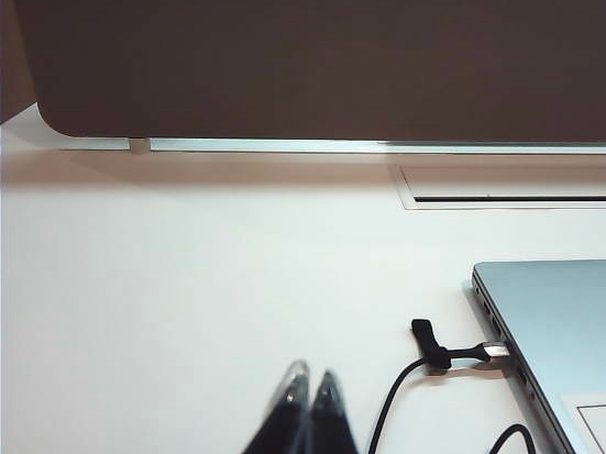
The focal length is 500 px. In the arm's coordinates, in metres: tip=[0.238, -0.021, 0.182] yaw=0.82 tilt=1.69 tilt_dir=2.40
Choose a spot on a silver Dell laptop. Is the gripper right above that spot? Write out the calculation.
Silver Dell laptop: at (602, 333)
Going straight down, the gripper lands: below the picture
Error right in the picture ≈ 0.168 m
Error up in the picture ≈ 0.195 m
Picture right, in the arm's axes = (cos(yaw), sin(yaw)) = (cos(0.82), sin(0.82)) = (0.682, 0.731)
Picture up, in the arm's axes = (-sin(yaw), cos(yaw)) = (-0.731, 0.682)
Move = error right × picture right + error up × picture up = 0.168 × (0.682, 0.731) + 0.195 × (-0.731, 0.682) = (-0.028, 0.256) m
New position = tip + move = (0.238, -0.021) + (-0.028, 0.256) = (0.210, 0.235) m
Distance to move = √((-0.028)² + 0.256²) = 0.258 m
Lined up (within 0.02 m)? 0.258 ≥ 0.02, so no
